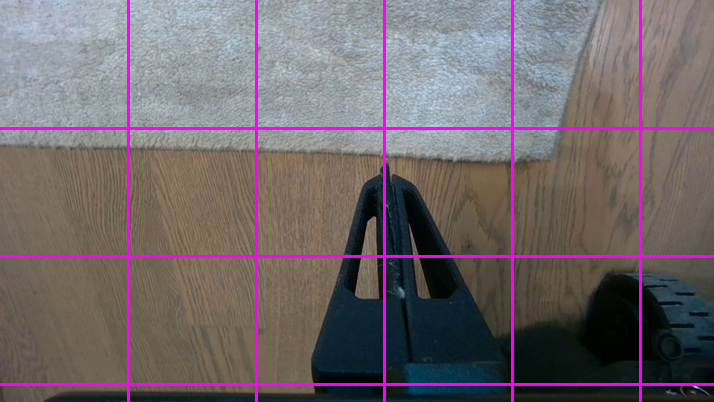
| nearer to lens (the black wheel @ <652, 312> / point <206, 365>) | The black wheel @ <652, 312> |
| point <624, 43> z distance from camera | 37.1 cm |
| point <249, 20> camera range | 36.6 cm |
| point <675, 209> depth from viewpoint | 44.5 cm |
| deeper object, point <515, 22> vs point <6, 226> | Point <6, 226> |
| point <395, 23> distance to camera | 36.3 cm |
